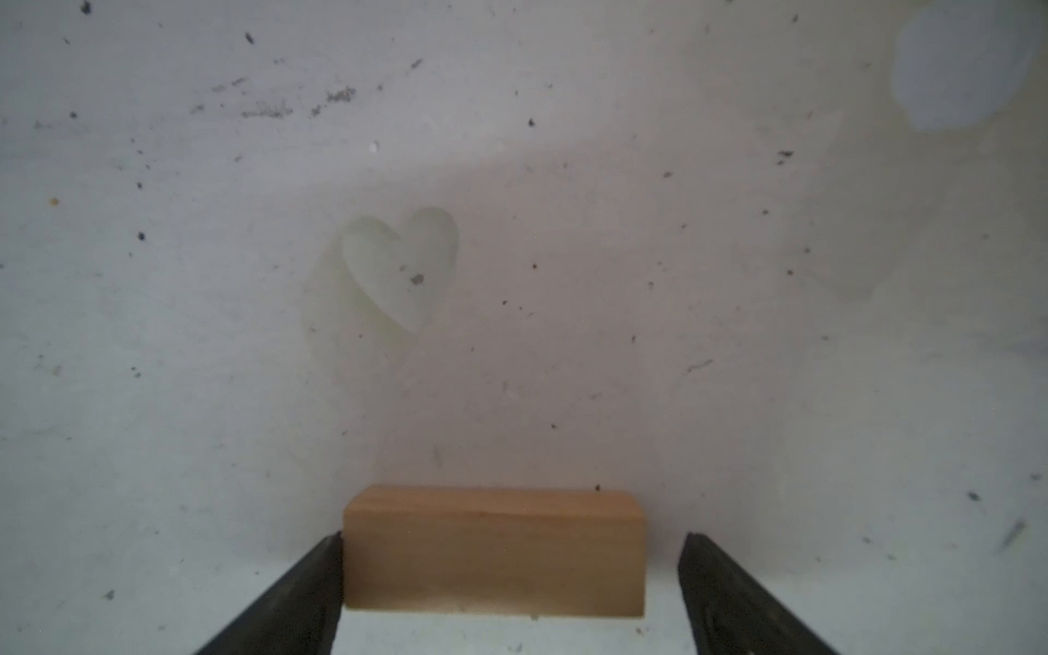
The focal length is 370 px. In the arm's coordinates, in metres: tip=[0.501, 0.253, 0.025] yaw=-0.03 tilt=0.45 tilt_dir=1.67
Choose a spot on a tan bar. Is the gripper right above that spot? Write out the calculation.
Tan bar: at (493, 550)
Where the gripper would land: (509, 556)
Offset right in the image ≈ -0.004 m
Offset up in the image ≈ 0.003 m
Image right, in the arm's axes = (cos(yaw), sin(yaw)) = (cos(-0.03), sin(-0.03)) = (1.000, -0.030)
Image up, in the arm's axes = (-sin(yaw), cos(yaw)) = (0.030, 1.000)
Move = offset right × image right + offset up × image up = -0.004 × (1.000, -0.030) + 0.003 × (0.030, 1.000) = (-0.004, 0.003) m
New position = tip + move = (0.501, 0.253) + (-0.004, 0.003) = (0.497, 0.256) m
Distance to move = √((-0.004)² + 0.003²) = 0.005 m
Lined up (within 0.02 m)? 0.005 < 0.02, so yes
